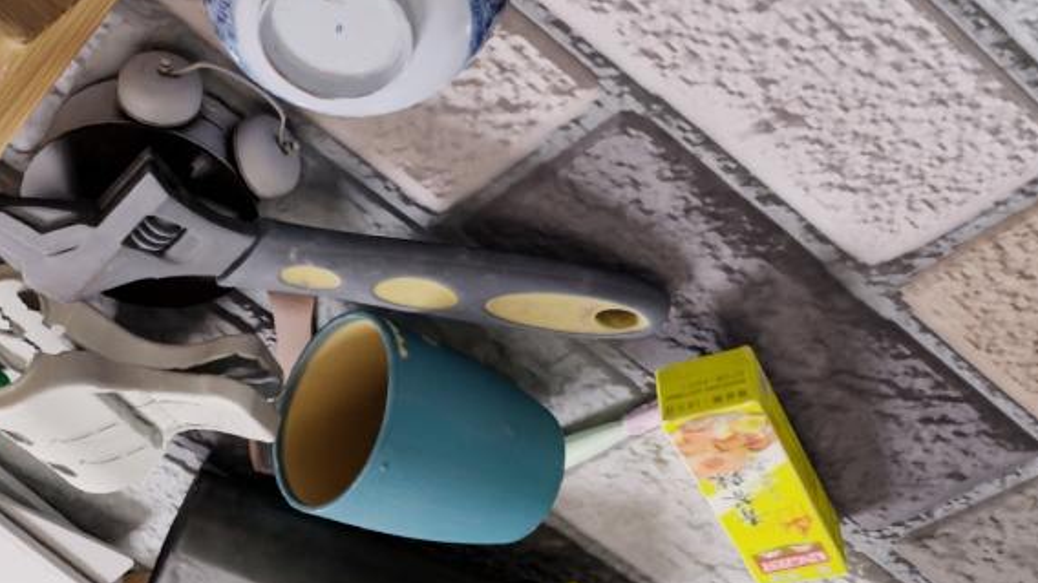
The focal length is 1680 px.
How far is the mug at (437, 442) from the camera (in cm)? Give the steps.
Endpoints: (281, 393), (560, 487)
Physical size: about 12.5 cm
Size in the image = sqrt((560 - 281)^2 + (487 - 393)^2) = 294 px
Depth = focal length * physical size / size in the image = 1680 * 12.5 / 294 = 71.4 cm
